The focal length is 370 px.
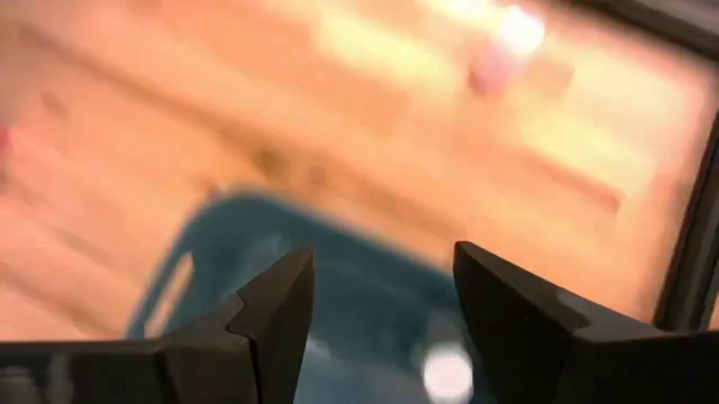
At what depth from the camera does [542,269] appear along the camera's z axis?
0.882ft

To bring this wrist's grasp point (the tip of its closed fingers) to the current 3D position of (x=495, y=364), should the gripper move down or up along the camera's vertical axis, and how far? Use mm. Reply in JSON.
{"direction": "down", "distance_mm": 23}

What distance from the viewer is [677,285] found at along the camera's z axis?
261mm

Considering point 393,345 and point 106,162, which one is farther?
point 106,162

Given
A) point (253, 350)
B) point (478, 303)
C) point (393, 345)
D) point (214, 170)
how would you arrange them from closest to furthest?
point (253, 350)
point (478, 303)
point (393, 345)
point (214, 170)

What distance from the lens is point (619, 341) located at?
54mm

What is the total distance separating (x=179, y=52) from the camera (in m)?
0.31

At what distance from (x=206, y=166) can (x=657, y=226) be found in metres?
0.35

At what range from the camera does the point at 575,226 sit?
275mm

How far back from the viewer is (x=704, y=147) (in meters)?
0.28

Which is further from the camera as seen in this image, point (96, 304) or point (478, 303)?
point (96, 304)

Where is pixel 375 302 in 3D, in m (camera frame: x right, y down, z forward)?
(0.013, 0.075, 0.262)

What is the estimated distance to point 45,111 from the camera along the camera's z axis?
30.4 cm

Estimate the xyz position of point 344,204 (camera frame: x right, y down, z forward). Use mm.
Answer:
(-10, 5, 282)

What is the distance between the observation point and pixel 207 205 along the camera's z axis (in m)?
0.28

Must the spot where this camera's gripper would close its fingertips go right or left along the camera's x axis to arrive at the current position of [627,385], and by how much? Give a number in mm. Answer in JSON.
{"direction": "right", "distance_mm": 27}

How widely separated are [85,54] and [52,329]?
229 mm

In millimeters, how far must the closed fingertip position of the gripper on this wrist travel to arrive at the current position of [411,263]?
165

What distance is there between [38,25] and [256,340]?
0.41 metres

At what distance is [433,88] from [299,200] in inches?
5.64

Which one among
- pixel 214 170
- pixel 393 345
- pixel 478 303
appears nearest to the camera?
pixel 478 303

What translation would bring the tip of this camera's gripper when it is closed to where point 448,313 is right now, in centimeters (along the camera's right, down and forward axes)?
(5.4, 6.3, 14.8)

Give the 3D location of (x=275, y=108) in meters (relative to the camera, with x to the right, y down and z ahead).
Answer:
(-0.067, -0.074, 0.301)

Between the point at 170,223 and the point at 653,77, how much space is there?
0.41 m

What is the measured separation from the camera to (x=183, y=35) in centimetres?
31.7

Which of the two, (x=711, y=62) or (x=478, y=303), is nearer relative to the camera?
(x=478, y=303)

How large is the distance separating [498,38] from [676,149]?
0.546ft
